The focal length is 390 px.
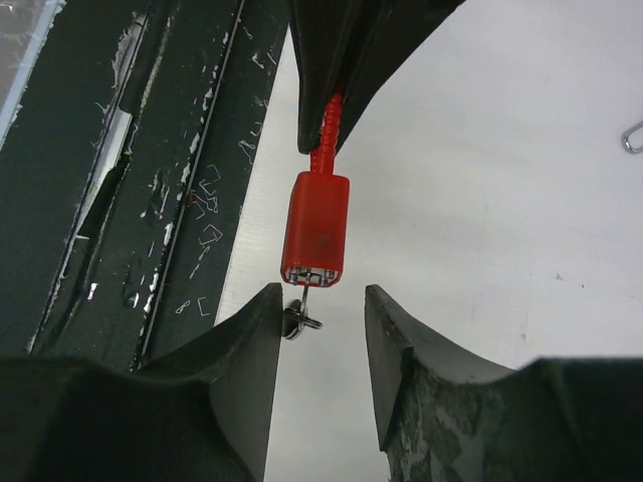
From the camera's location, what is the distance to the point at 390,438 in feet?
0.311

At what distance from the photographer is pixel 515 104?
0.351 meters

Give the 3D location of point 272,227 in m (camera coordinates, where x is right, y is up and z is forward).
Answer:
(-0.038, 0.013, 0.290)

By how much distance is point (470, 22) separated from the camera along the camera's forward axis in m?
0.359

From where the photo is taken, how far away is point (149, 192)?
0.276m

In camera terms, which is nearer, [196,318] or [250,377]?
[250,377]

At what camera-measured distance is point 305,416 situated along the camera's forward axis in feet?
0.886

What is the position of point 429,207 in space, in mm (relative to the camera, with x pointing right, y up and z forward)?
(84, 31, 317)

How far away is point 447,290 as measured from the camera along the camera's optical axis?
0.307 m

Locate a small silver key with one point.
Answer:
(302, 319)

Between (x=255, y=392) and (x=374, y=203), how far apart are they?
0.756ft

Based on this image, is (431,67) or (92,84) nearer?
(92,84)

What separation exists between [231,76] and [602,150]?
341 mm

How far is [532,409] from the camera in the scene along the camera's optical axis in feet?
0.118

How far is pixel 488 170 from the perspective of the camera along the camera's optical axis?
0.334 metres

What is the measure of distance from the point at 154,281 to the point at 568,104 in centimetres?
38.9

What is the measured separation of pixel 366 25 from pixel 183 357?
3.75 inches

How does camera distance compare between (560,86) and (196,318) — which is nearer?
(196,318)
